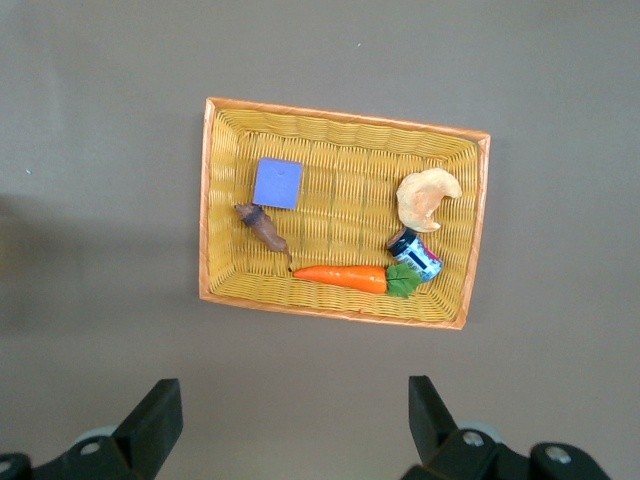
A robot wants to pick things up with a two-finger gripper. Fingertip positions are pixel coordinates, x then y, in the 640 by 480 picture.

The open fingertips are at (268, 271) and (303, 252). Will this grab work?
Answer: No

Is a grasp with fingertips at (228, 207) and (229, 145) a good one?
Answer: No

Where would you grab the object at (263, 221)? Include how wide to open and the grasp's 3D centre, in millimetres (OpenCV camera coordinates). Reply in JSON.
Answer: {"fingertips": [[236, 218], [277, 216]], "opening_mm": 58, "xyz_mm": [-94, -34, 556]}

